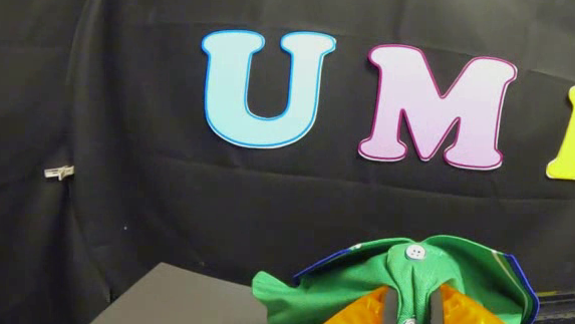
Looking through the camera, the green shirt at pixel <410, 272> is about 145 millimetres away.
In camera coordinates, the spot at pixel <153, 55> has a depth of 773 millimetres.
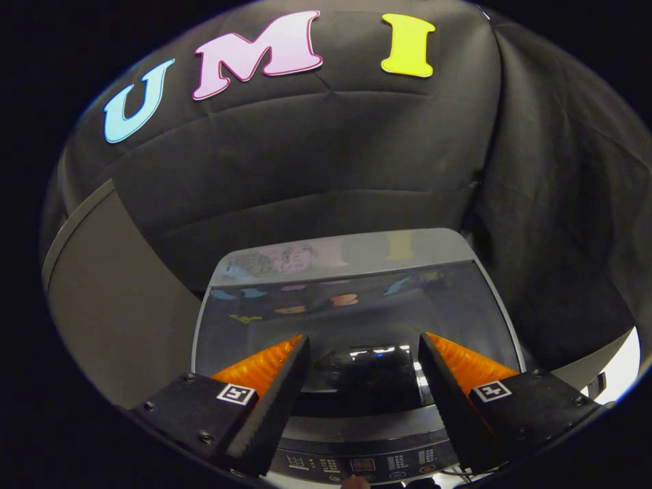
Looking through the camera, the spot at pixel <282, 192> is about 679 millimetres away.
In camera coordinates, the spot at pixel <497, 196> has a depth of 602 millimetres.
